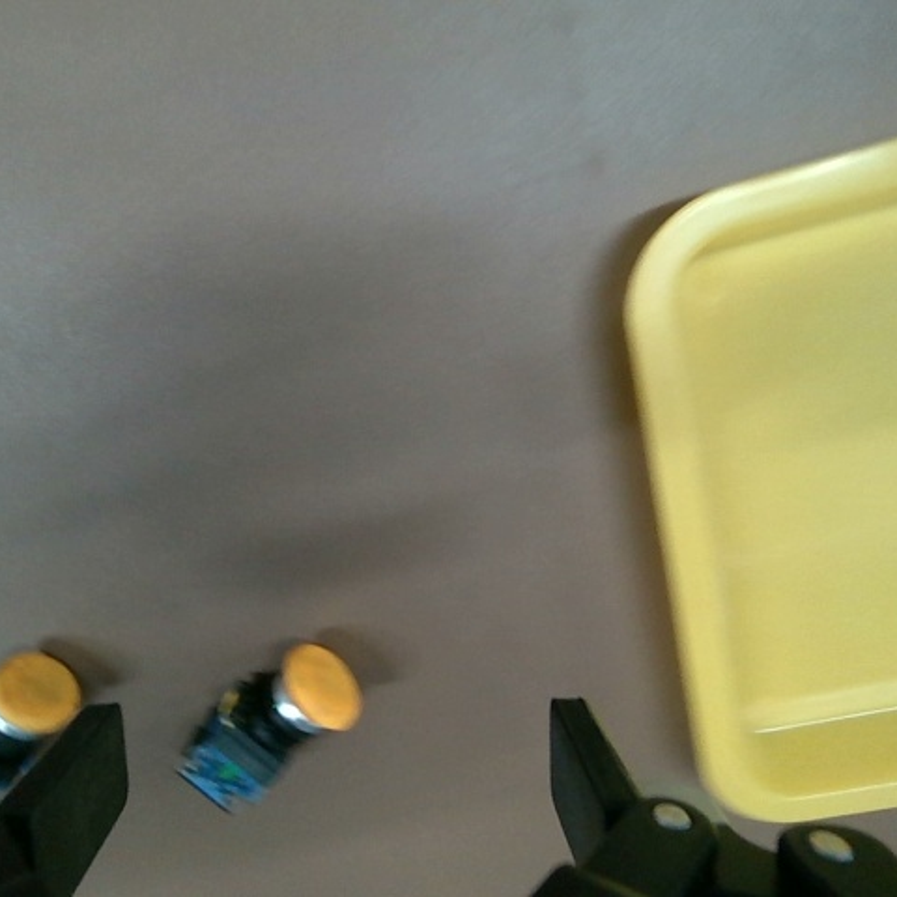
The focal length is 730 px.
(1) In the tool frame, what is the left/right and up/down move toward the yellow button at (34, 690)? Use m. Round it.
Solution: 0.14 m to the left, 0.06 m down.
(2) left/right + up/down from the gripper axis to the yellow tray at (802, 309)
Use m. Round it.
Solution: 0.16 m to the right, 0.10 m up.
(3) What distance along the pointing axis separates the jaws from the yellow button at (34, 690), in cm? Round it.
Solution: 14 cm.
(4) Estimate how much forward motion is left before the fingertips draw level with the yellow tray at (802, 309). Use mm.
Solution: 109 mm.
